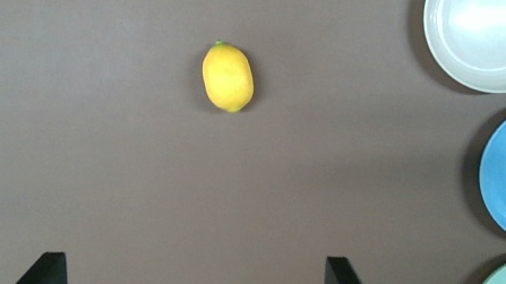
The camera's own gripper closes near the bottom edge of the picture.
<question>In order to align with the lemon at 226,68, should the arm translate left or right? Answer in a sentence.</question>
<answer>With the gripper as reference, the lemon at 226,68 sits to the right.</answer>
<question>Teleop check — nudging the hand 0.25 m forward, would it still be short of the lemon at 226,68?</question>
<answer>yes</answer>
